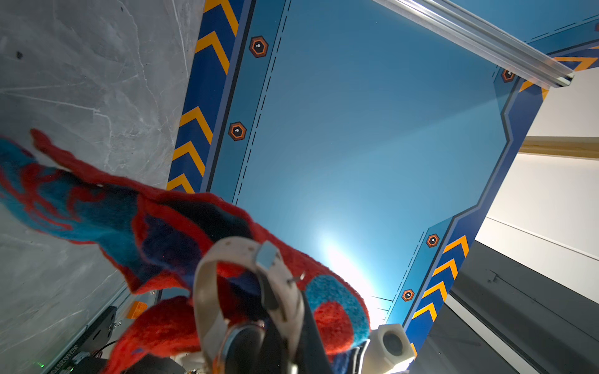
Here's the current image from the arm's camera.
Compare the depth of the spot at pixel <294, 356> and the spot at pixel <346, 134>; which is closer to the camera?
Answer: The spot at pixel <294, 356>.
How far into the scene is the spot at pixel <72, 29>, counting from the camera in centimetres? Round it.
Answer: 18 cm.
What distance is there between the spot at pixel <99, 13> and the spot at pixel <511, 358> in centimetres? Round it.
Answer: 223 cm.
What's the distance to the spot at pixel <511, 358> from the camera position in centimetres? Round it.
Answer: 131 cm.
